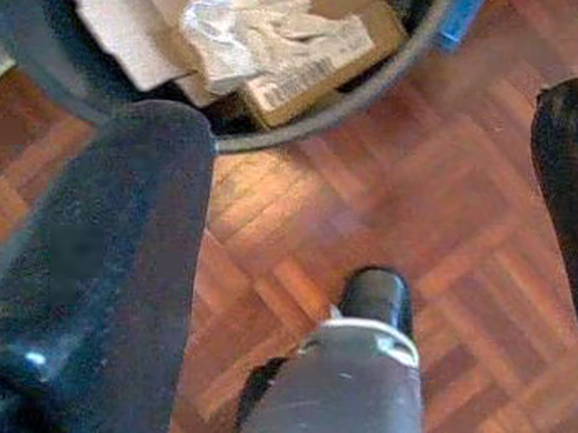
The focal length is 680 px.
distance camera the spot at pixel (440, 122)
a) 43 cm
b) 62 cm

b) 62 cm

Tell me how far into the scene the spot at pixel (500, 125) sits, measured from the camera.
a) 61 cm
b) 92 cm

a) 61 cm

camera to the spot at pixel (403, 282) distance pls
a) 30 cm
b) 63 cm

b) 63 cm

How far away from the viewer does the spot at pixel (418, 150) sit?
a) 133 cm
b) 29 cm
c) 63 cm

c) 63 cm

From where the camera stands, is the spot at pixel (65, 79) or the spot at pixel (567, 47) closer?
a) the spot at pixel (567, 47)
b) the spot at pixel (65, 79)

b) the spot at pixel (65, 79)

